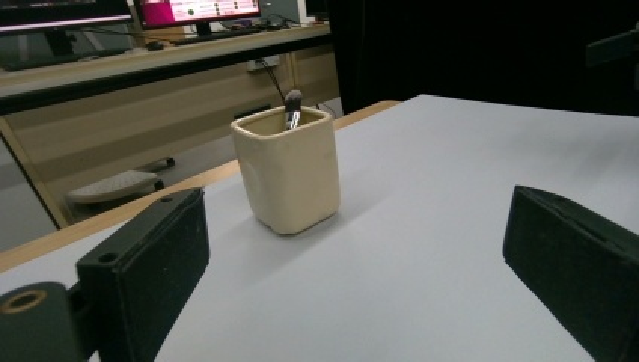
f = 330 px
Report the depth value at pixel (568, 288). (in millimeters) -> I'd estimate 72 millimeters.
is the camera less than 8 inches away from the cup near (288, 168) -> No.
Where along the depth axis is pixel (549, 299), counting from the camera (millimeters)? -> Looks like 77 millimeters.
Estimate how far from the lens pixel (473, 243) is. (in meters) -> Its depth is about 0.286 meters.
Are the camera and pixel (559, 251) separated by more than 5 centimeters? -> Yes.
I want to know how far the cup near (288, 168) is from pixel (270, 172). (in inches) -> It comes to 0.7 inches.
